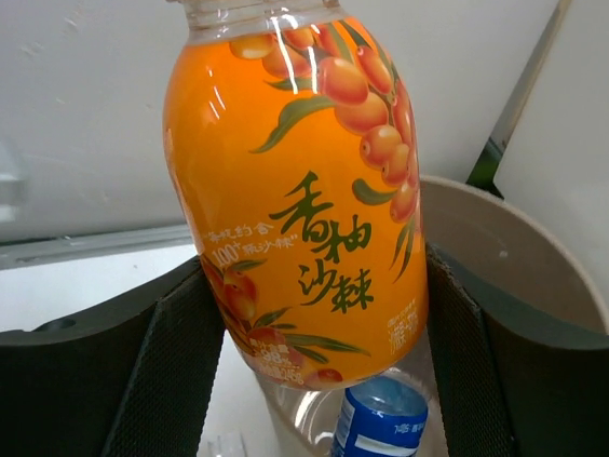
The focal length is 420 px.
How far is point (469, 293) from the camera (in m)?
0.097
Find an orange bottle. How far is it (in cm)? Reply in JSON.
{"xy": [302, 209], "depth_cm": 8.8}
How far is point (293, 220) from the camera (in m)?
0.089
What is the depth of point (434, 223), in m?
0.313
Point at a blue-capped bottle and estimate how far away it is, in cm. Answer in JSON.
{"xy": [378, 419], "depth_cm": 29.3}
